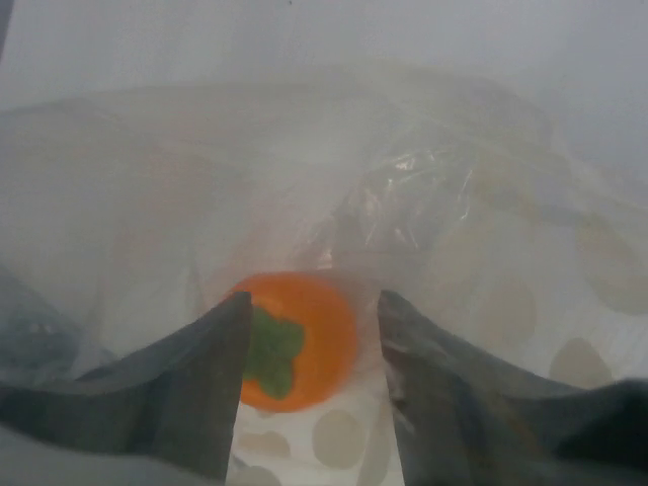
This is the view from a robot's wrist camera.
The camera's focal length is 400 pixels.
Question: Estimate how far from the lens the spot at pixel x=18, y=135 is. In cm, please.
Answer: Along the camera's viewing axis, the spot at pixel x=18, y=135 is 35.9 centimeters out.

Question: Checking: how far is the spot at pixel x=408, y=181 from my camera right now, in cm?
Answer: From the lens, the spot at pixel x=408, y=181 is about 23.1 centimeters away.

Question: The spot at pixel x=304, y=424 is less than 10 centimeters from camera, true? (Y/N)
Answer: N

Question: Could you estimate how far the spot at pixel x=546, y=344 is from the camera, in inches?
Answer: Measured from the camera, the spot at pixel x=546, y=344 is 8.2 inches away.

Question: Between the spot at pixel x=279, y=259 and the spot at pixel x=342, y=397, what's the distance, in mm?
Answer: The segment joining the spot at pixel x=279, y=259 and the spot at pixel x=342, y=397 has a length of 100 millimeters.

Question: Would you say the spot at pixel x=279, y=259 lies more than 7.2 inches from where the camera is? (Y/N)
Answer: Y

